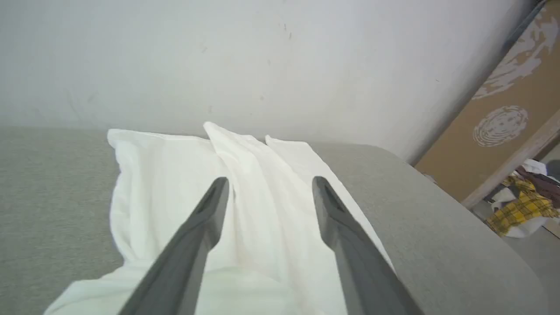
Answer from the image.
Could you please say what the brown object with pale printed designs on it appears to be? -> It appears to be a piece of cardboard, perhaps the side of a box.
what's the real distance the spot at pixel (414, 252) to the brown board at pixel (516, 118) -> 85.2 centimeters
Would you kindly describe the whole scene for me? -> Two dark gripper fingers are held over a rumpled white cloth on a grey surface, with a plain pale wall behind. On the right, a brown cardboard panel with pale printing leans at an angle. Beyond the surface's edge on that side is a pile of fabrics, including a yellow and black checked one.
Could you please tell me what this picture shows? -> A white cloth lies on a grey surface in front of a pale wall, with two dark gripper fingers reaching in from the bottom of the view.
